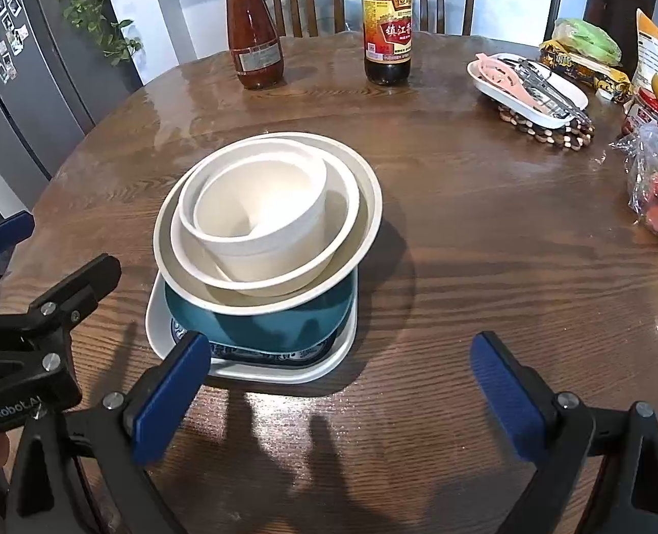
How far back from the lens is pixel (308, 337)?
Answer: It's 6.7 inches away.
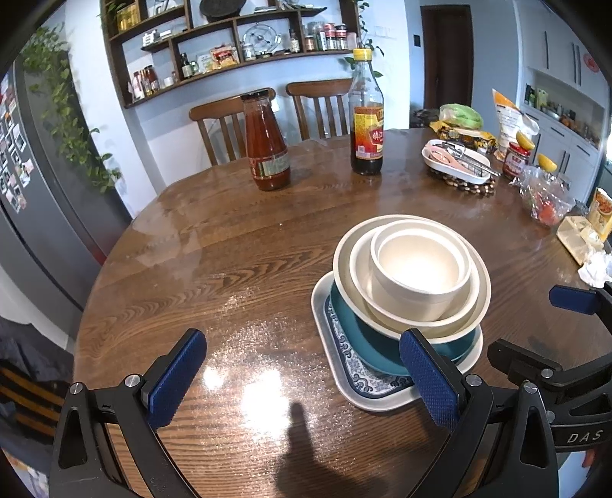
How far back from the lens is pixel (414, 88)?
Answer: It's 94.1 inches away.
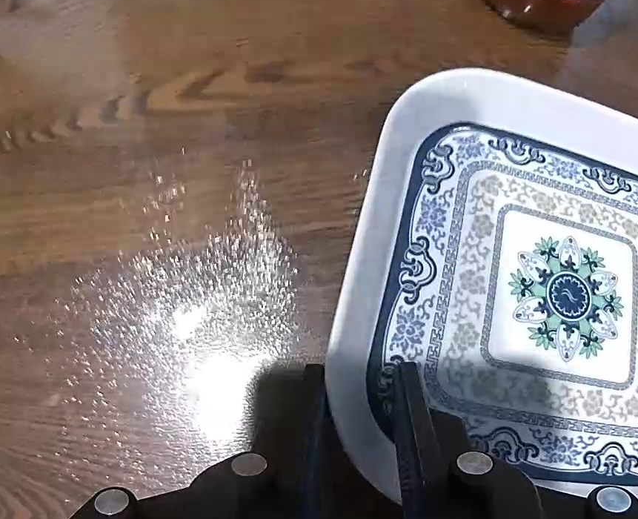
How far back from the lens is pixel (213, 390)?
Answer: It's 5.4 inches away.
